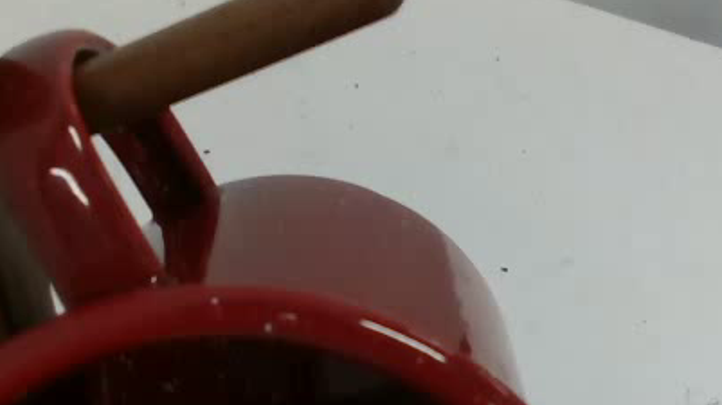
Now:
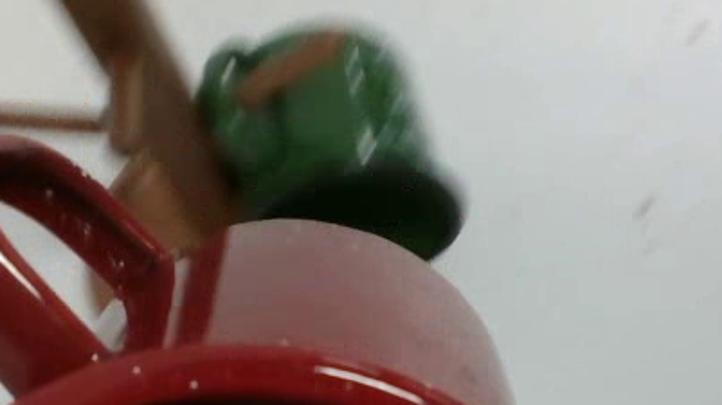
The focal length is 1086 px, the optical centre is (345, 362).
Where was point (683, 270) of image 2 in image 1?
out of view
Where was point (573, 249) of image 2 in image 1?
out of view
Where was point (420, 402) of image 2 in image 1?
moved
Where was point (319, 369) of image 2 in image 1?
moved
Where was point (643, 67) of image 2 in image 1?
out of view
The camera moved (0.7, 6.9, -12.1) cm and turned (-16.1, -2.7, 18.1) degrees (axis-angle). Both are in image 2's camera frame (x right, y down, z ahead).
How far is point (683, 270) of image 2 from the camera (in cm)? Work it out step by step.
Same point in image 1: out of view, so can't triangulate
Depth by eye ≈ 49.5 cm
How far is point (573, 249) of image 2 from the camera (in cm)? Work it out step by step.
Same point in image 1: out of view, so can't triangulate
Depth by eye ≈ 50.4 cm
